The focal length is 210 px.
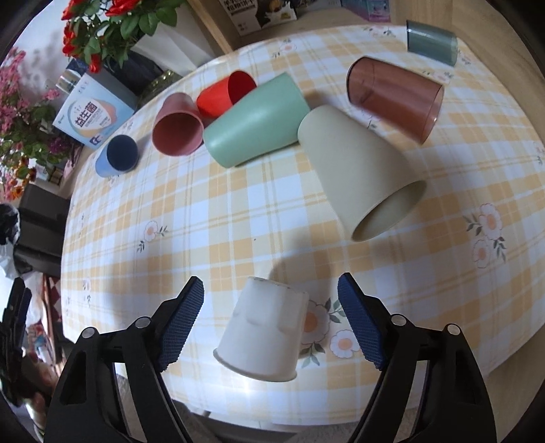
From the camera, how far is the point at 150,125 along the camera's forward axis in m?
0.360

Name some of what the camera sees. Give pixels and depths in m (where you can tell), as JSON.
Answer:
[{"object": "brown clear cup", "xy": [395, 95]}, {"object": "grey-green cup", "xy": [431, 41]}, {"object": "beige cup", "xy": [361, 167], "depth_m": 0.119}, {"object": "white cup", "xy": [262, 334], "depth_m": 0.122}, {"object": "blue cup", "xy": [116, 157], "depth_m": 0.293}, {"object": "red cup", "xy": [225, 92], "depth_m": 0.206}]

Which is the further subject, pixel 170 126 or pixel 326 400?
pixel 170 126

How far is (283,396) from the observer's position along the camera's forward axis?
150 millimetres

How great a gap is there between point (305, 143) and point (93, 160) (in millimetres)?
678

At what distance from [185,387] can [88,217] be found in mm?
440

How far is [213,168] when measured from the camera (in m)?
0.249

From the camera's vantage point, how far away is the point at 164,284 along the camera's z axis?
0.750 feet

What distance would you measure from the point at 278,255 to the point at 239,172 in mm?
105

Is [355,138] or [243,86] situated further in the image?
[243,86]

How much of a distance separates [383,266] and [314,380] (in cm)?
11.8

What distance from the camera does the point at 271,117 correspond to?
0.171 m

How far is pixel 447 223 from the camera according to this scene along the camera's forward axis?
143 mm

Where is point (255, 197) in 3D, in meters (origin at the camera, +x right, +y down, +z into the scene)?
(-0.014, -0.030, 0.217)

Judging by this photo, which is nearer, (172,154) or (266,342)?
(266,342)

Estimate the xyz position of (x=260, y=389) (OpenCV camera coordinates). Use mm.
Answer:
(-8, 158, 159)

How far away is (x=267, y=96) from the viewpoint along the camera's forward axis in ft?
0.540

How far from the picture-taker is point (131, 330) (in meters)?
0.063
